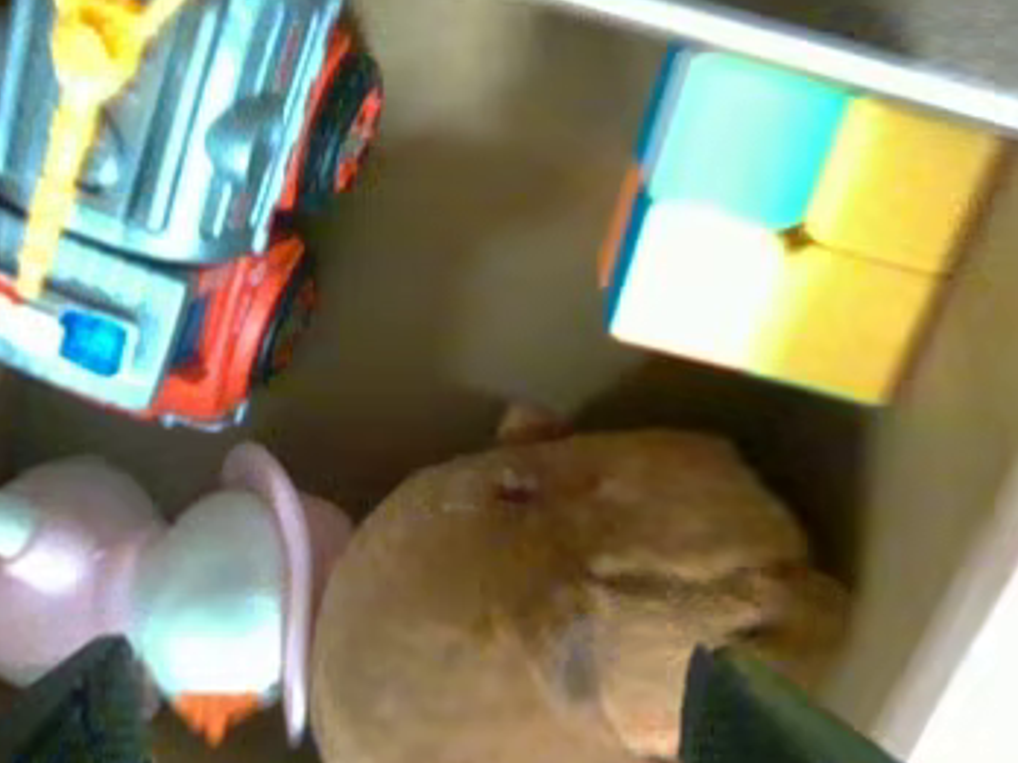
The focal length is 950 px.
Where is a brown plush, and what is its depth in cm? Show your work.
Pixel: (560, 559)
Edge pixels: (317, 651), (829, 651)
Size in pixels = 829 - 317 = 512 px
Actual size ≈ 8.9 cm
Distance from the camera = focal length * actual size / size in pixels = 950 * 8.9 / 512 = 16.5 cm
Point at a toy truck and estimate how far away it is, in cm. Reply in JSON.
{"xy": [171, 57], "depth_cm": 14.2}
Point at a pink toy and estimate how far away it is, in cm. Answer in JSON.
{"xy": [77, 568], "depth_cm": 20.1}
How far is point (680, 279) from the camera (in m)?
0.160
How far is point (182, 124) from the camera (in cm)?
14.4
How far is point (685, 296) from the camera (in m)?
0.161
